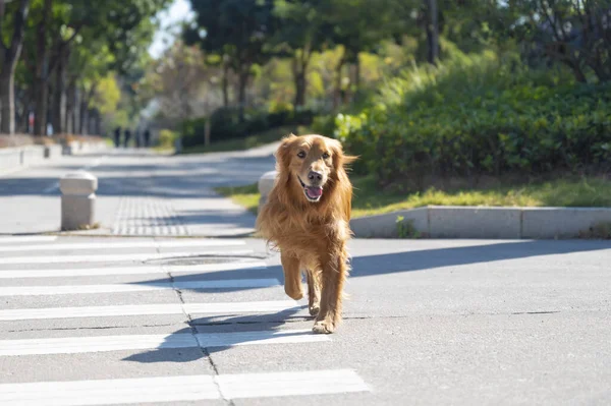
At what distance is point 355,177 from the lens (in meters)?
21.5

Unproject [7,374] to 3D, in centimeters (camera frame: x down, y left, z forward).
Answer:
(103, 179, 606)

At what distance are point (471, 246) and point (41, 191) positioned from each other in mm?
12695

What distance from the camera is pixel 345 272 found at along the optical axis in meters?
7.61

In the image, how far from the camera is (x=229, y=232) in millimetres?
14602

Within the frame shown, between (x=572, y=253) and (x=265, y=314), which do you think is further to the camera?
(x=572, y=253)

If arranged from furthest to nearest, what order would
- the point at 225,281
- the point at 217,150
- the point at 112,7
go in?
1. the point at 217,150
2. the point at 112,7
3. the point at 225,281

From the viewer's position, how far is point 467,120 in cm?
1702

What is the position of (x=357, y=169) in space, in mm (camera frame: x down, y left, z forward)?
(-730, -1139, 21906)

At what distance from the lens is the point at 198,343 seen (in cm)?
698

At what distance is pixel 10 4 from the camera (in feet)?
150

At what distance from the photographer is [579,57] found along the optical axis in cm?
1977

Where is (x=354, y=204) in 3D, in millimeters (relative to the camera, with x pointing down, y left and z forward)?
(17, -825, 16844)

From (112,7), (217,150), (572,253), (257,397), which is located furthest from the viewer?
(217,150)

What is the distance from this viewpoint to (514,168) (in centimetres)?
1669

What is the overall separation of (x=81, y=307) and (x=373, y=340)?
9.01ft

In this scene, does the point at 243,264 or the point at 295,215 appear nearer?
the point at 295,215

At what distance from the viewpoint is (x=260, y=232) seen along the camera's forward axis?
8.05 meters

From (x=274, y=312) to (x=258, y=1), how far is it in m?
55.5

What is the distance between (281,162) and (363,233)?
22.7 ft

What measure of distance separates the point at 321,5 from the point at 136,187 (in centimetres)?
3045

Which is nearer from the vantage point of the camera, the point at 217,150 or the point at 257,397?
the point at 257,397

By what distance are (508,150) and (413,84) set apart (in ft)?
20.9
